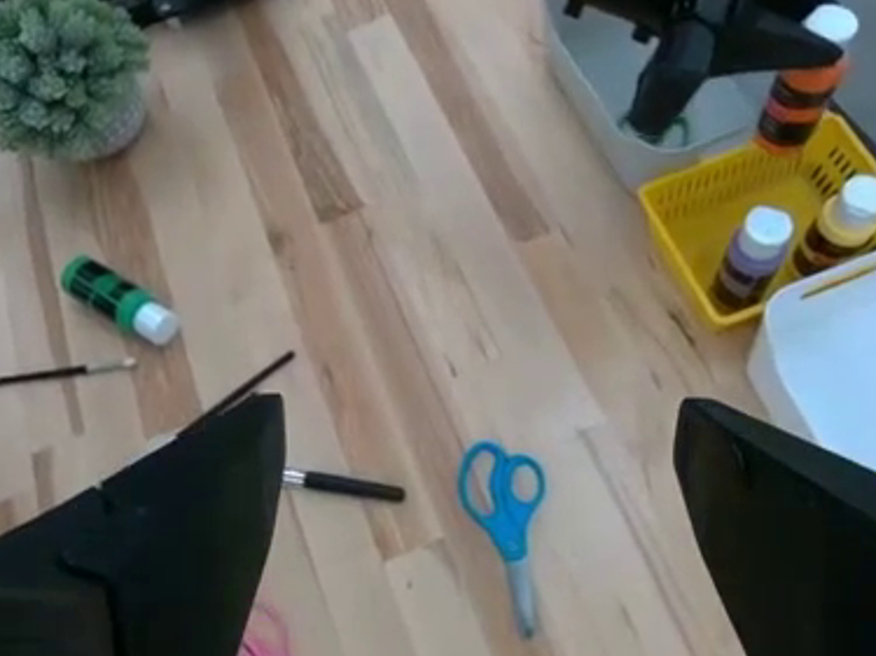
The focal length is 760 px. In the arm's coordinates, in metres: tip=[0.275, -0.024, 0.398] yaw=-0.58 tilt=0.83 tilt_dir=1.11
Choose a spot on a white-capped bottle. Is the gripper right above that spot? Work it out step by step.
White-capped bottle: at (802, 89)
Going straight down, the gripper lands at: (517, 617)
Error right in the image ≈ 0.177 m
Error up in the image ≈ 0.262 m
Image right, in the arm's axes = (cos(yaw), sin(yaw)) = (cos(-0.58), sin(-0.58)) = (0.836, -0.548)
Image up, in the arm's axes = (-sin(yaw), cos(yaw)) = (0.548, 0.836)
Move = error right * image right + error up * image up = 0.177 * (0.836, -0.548) + 0.262 * (0.548, 0.836) = (0.292, 0.122) m
Goal = tip + move = (0.275, -0.024) + (0.292, 0.122) = (0.567, 0.098) m
Length of the move = sqrt(0.292^2 + 0.122^2) = 0.316 m
Lined up (within 0.02 m)? 0.316 >= 0.02, so no
